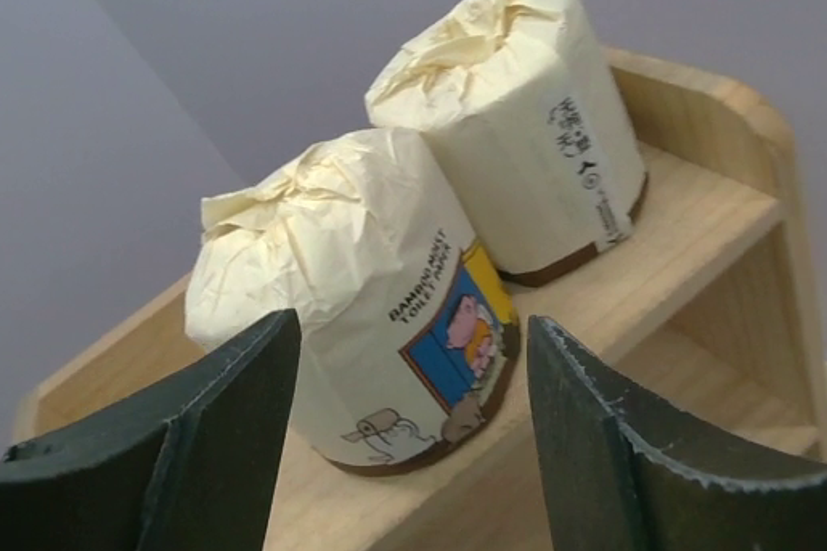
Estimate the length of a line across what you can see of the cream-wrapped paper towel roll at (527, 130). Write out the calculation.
Actual size ~ 13.6 cm
Edge pixels: (445, 18), (612, 244)
Size in the image = sqrt((612 - 445)**2 + (244 - 18)**2) = 281 px
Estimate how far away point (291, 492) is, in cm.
29.3
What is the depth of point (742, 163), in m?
0.30
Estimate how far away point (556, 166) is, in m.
0.27
